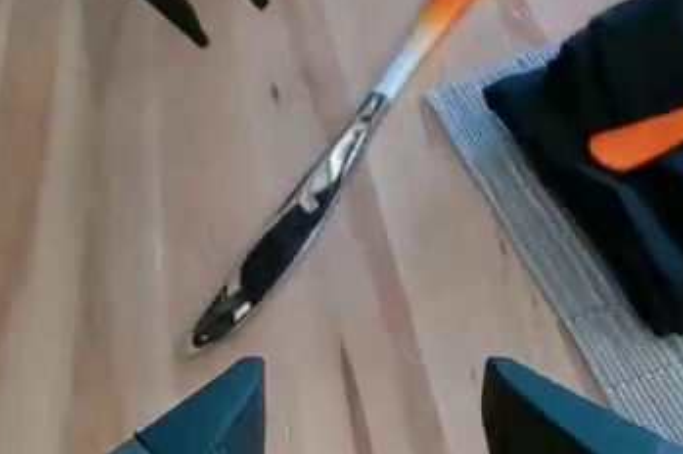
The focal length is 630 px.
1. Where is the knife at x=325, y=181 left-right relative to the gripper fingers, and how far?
Left by 1 centimetre.
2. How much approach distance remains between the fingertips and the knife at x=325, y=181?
15 centimetres.
